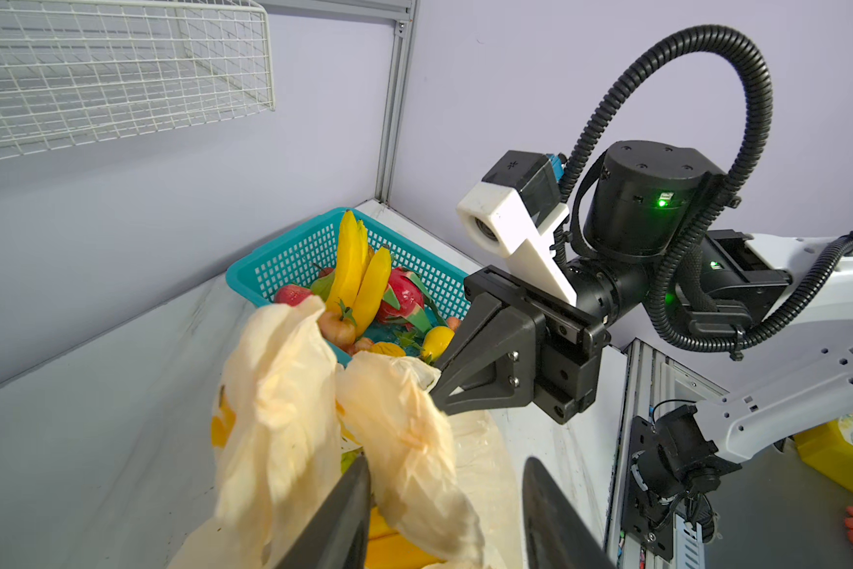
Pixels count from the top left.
Along the horizontal axis, does the gripper sit right of the plastic bag at (280, 455)?
yes
Hey, the gripper's getting a bit close to the yellow banana at (381, 263) — which way should it scoot sideways to line up?
left
Would the fingertips stop short of being level with the yellow banana at (381, 263) if the gripper moved 93 centimetres the way it points?
no
The yellow banana at (381, 263) remains still. In the picture, must the plastic bag at (280, 455) travel down or up to get to it?
up
